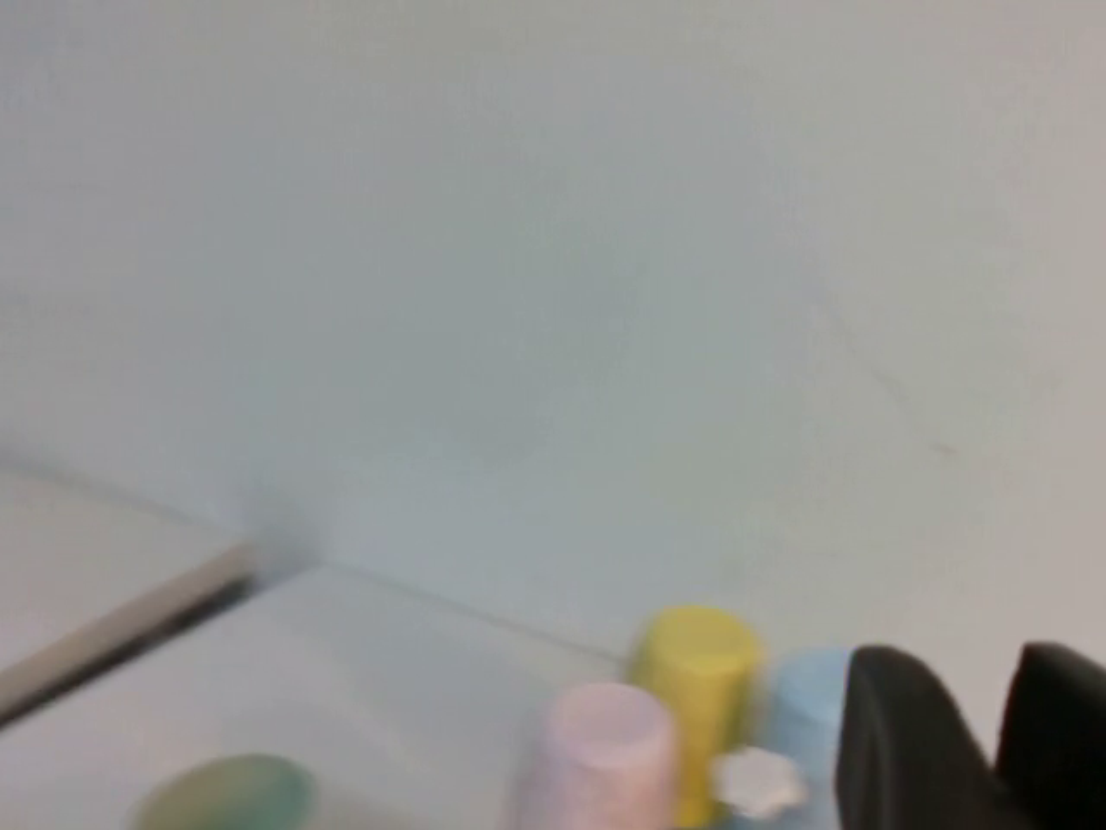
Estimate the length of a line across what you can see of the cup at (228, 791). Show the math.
Actual size ≈ 7.5 cm
Opposite edges: (151, 791), (313, 791)
Apparent size = 313 − 151 = 162 px
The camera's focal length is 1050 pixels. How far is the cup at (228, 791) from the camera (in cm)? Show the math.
Distance from the camera = focal length × actual size / apparent size = 1050 × 7.5 / 162 = 48.6 cm
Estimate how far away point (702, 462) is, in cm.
62.4
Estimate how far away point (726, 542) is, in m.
0.632
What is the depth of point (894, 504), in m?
0.566
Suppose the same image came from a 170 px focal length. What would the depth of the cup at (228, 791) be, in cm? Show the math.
Distance from the camera = focal length × actual size / apparent size = 170 × 7.5 / 162 = 7.9 cm
